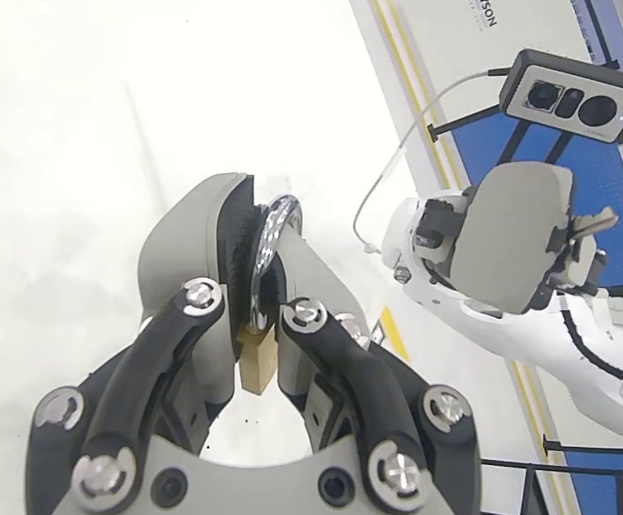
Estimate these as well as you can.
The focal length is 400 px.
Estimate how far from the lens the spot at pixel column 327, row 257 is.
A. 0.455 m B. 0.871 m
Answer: A. 0.455 m
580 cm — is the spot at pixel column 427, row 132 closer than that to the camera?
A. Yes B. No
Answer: A. Yes
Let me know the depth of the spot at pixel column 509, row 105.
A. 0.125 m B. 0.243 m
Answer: B. 0.243 m
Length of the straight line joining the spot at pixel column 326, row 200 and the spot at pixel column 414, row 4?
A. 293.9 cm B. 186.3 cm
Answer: A. 293.9 cm
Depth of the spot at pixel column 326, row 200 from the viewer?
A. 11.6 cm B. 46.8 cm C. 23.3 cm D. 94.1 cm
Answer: B. 46.8 cm
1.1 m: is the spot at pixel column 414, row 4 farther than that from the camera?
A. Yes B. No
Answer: A. Yes
